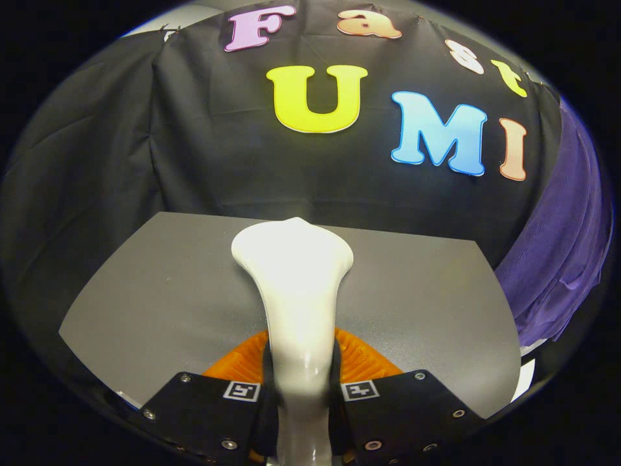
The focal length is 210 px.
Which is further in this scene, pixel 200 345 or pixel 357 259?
pixel 357 259

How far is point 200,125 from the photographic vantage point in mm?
556

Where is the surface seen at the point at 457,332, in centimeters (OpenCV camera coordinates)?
(14.9, 11.1, 15.1)

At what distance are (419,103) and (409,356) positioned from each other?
2.511ft

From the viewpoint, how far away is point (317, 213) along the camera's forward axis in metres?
0.782

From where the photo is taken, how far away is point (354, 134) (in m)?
0.616

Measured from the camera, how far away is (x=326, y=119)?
59.5 cm

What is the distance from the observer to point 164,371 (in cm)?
10.4

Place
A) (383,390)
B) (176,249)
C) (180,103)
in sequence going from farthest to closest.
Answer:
(180,103) → (176,249) → (383,390)

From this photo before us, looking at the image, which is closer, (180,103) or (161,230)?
(161,230)

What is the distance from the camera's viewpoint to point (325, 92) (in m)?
0.540

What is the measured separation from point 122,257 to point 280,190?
0.575 meters

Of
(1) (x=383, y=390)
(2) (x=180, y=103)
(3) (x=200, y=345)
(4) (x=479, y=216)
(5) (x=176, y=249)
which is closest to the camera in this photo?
(1) (x=383, y=390)

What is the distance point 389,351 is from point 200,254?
0.236 meters

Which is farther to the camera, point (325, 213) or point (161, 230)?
point (325, 213)

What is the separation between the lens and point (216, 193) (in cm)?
70.5

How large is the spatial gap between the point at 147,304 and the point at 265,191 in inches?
24.17

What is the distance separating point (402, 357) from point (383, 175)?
26.44 inches

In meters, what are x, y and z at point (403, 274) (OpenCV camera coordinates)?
(0.106, 0.052, 0.221)

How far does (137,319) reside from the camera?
5.64 inches

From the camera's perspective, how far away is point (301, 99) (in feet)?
1.823

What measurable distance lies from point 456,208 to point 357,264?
2.325 ft

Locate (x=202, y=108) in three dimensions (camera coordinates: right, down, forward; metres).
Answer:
(-0.354, -0.487, 0.524)
